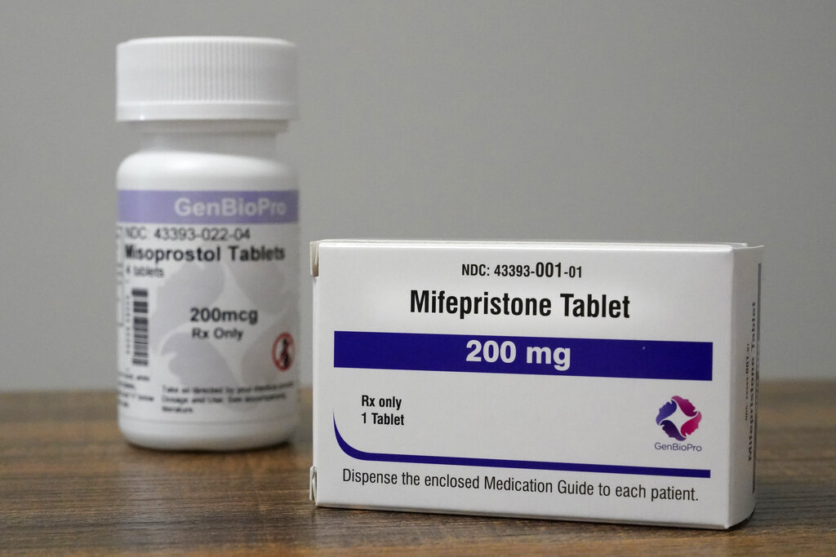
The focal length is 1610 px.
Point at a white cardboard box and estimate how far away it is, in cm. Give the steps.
Pixel: (538, 377)
Edge pixels: (314, 371), (756, 387)
Apparent span = √((756 - 314)² + (387 - 371)²) = 442 px
True span ≈ 7.9 cm
Distance from the camera = focal length × true span / apparent span = 1610 × 7.9 / 442 = 28.8 cm
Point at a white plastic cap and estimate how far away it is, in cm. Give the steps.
Pixel: (206, 78)
Edge pixels: (116, 78), (295, 78)
Apparent span = 295 - 116 = 179 px
True span ≈ 3.8 cm
Distance from the camera = focal length × true span / apparent span = 1610 × 3.8 / 179 = 34.2 cm
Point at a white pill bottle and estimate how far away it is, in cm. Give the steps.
Pixel: (206, 244)
Edge pixels: (206, 37), (206, 448)
Apparent span = 448 - 37 = 411 px
True span ≈ 8.8 cm
Distance from the camera = focal length × true span / apparent span = 1610 × 8.8 / 411 = 34.5 cm
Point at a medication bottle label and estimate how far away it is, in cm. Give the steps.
Pixel: (206, 304)
Edge pixels: (206, 421), (208, 192)
Apparent span = √((208 - 206)² + (421 - 192)²) = 229 px
True span ≈ 4.9 cm
Distance from the camera = focal length × true span / apparent span = 1610 × 4.9 / 229 = 34.4 cm
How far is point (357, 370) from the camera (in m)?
0.29
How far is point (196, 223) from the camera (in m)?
0.34
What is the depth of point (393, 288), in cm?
29.2
